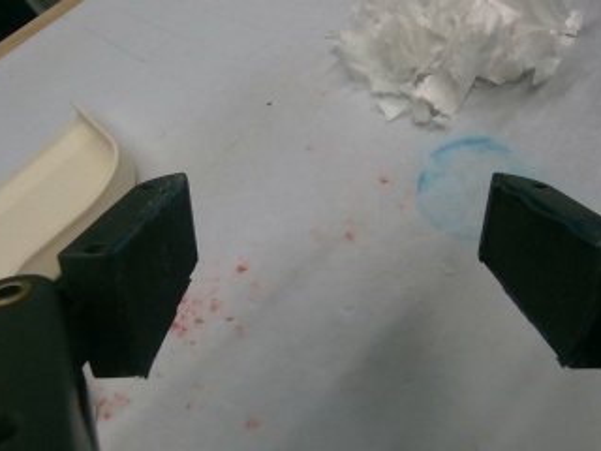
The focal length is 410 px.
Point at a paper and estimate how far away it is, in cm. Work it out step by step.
Position in the image: (417, 46)
Opposite edges: (346, 62), (558, 62)
Size in pixels = 558 - 346 = 212 px
Real size: about 9.6 cm
Depth = focal length * real size / size in pixels = 410 * 9.6 / 212 = 18.6 cm
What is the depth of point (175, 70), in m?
0.260
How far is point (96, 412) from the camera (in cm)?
14.8
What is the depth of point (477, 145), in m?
0.168
